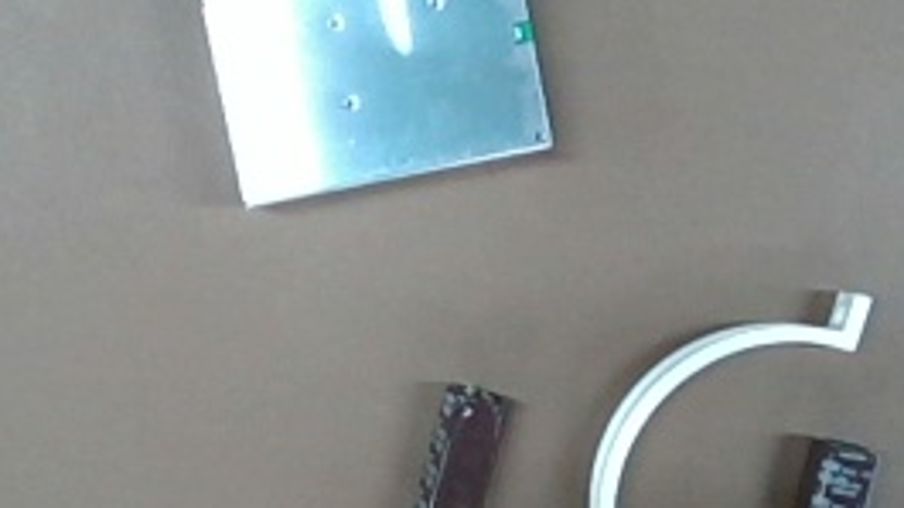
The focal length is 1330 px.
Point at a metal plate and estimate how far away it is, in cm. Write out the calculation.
Location: (380, 63)
Edges: (223, 89), (531, 28)
Size in pixels = √((531 - 223)² + (89 - 28)²) = 314 px
Physical size ≈ 12.8 cm
Depth = focal length · physical size / size in pixels = 1330 · 12.8 / 314 = 54.2 cm
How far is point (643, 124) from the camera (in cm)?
58.5
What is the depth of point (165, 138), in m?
0.584
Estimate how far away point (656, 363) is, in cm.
59.4
